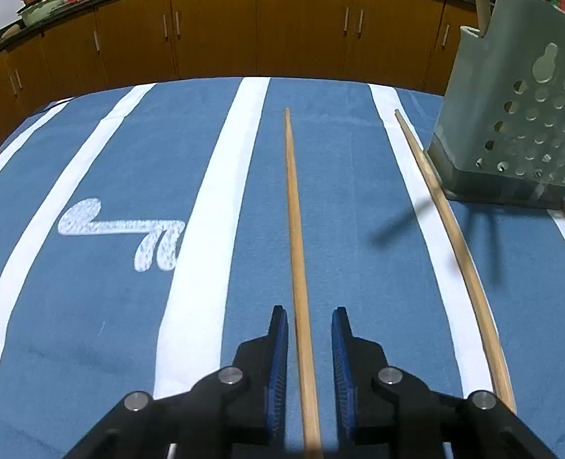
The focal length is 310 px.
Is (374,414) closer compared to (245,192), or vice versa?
(374,414)

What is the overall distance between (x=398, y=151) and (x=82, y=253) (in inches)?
8.80

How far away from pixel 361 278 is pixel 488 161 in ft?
0.376

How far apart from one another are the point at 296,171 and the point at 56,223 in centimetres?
16.7

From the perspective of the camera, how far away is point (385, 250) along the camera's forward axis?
0.509 feet

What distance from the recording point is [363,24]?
1.042 meters

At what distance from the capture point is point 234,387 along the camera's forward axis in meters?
0.070

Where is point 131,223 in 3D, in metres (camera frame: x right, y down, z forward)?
(-0.089, -0.004, 0.167)

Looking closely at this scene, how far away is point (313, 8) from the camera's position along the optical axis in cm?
101.0

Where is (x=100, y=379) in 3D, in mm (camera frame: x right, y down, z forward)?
(-82, 64, 107)

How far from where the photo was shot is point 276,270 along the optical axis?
147mm

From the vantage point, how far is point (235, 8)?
1.015m

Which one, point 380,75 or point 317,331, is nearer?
point 317,331

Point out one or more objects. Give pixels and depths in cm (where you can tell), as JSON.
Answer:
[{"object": "green bowl", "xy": [40, 9]}, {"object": "blue tablecloth", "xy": [59, 317], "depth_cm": 12.5}]

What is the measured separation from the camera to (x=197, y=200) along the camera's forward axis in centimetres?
17.9

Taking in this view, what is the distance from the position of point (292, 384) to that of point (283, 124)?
7.53 inches

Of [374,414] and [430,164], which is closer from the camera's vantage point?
[374,414]

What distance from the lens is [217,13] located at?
103.1 centimetres
